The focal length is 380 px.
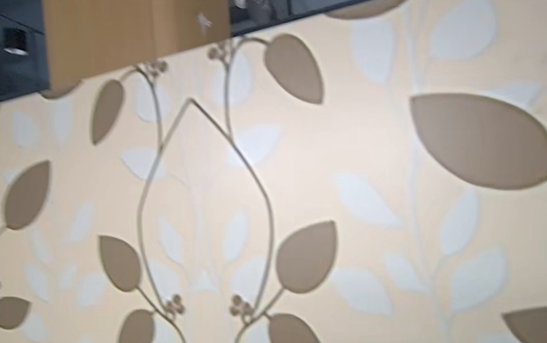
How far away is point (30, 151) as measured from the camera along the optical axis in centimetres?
61.8

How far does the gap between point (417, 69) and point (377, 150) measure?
0.293 ft

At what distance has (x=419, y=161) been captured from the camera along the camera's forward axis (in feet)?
1.479

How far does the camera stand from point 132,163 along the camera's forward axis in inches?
21.87

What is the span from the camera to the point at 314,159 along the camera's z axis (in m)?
0.482

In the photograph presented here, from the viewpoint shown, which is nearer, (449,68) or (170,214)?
(449,68)

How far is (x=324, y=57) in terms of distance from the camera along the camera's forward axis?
486 mm

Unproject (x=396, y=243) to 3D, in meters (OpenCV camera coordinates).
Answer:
(0.140, 0.080, 0.452)

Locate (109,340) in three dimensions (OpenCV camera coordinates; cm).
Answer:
(-26.3, 25.3, 55.7)

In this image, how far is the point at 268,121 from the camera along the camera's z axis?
50.1 centimetres

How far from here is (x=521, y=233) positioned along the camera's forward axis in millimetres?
421

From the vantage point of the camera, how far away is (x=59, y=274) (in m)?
0.592

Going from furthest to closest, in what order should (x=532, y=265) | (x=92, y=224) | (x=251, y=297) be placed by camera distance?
(x=92, y=224), (x=251, y=297), (x=532, y=265)

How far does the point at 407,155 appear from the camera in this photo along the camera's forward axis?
1.491ft

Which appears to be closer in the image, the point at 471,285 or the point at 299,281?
the point at 471,285

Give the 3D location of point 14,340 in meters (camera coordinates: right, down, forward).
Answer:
(-0.477, 0.290, 0.621)

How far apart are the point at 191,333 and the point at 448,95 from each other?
42.4 cm

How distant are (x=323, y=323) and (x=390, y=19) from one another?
0.339 metres

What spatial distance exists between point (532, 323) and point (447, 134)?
0.671 ft

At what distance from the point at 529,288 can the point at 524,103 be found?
0.177 metres

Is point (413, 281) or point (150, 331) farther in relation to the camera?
point (150, 331)

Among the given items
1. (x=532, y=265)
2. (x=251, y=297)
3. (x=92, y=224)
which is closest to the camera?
(x=532, y=265)

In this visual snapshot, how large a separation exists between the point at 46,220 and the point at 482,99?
63.8 centimetres
